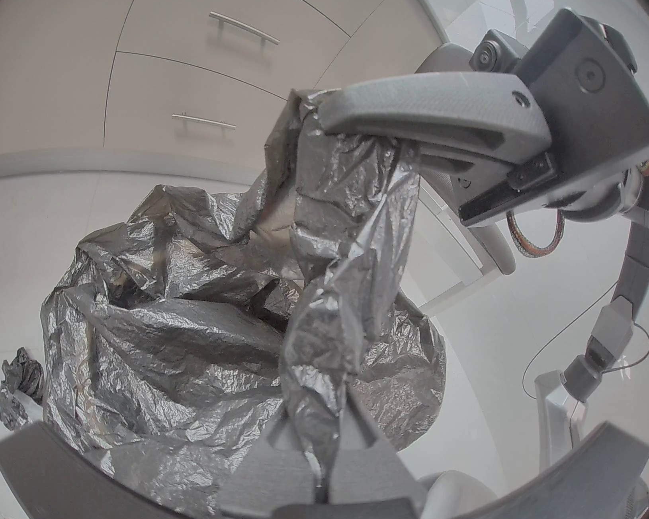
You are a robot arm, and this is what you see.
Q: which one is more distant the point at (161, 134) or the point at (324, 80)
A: The farther one is the point at (324, 80).
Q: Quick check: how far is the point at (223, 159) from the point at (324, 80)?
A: 0.347 m or so.
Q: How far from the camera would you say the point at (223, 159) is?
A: Depth: 0.507 m.
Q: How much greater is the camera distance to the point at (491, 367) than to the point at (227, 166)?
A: Estimated 0.248 m.
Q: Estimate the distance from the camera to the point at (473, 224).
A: 0.096 m.
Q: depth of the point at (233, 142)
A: Looks like 0.479 m.
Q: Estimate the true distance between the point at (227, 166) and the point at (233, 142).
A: I'd say 0.097 m.
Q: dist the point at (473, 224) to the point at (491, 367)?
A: Looks like 1.200 m.
